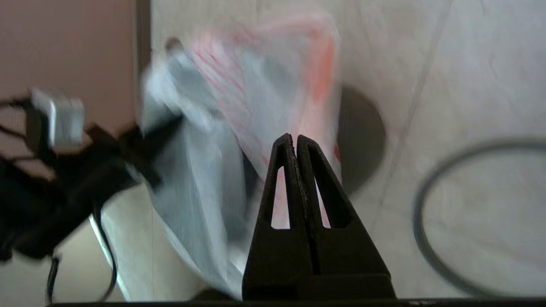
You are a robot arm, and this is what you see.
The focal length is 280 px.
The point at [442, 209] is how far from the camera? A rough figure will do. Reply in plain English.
The point at [442, 209] lies at roughly 43cm from the camera.
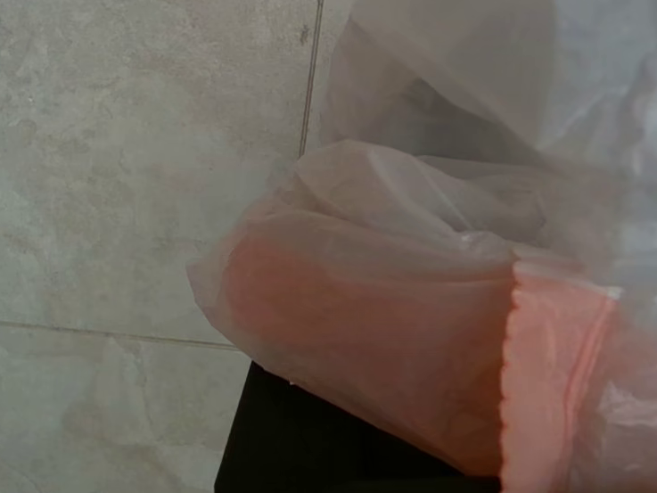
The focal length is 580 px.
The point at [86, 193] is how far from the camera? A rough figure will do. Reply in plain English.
The point at [86, 193] lies at roughly 34cm from the camera.
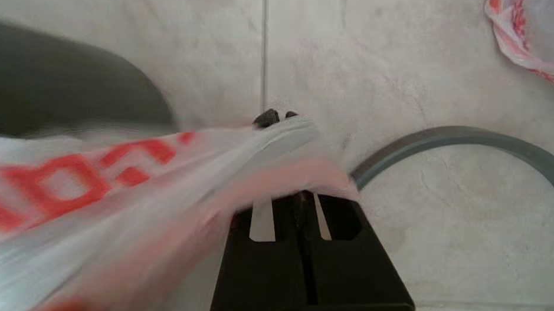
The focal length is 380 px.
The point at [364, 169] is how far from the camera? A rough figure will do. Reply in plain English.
The point at [364, 169] lies at roughly 35cm from the camera.
